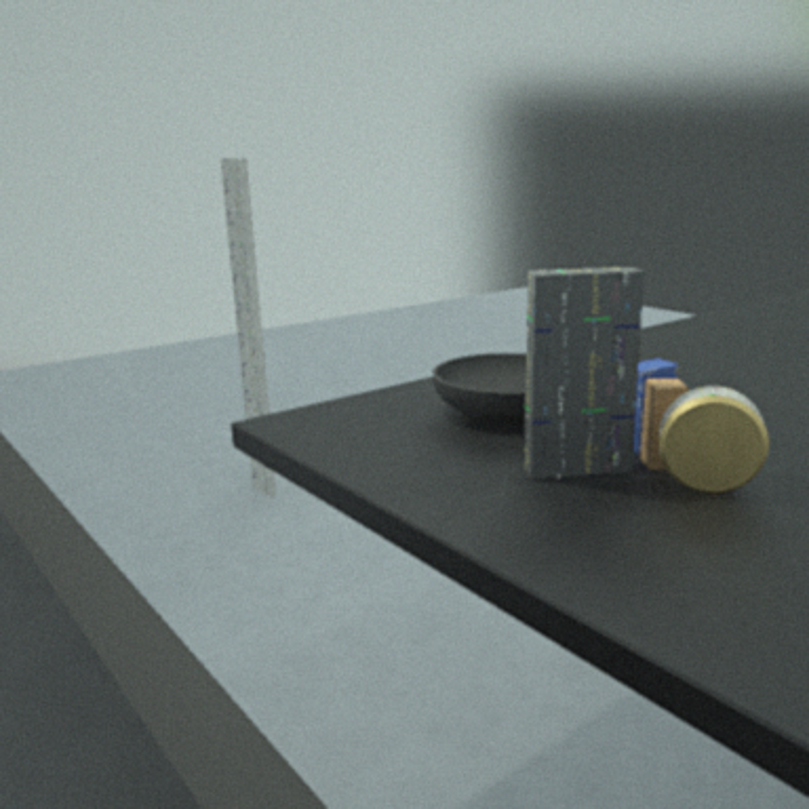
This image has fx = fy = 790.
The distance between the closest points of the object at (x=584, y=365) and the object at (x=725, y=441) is 2.2 cm.
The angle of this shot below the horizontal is 18°.
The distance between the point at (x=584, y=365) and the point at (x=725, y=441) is 12.9 cm.
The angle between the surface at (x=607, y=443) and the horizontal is 90°.
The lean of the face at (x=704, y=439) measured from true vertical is 0°.
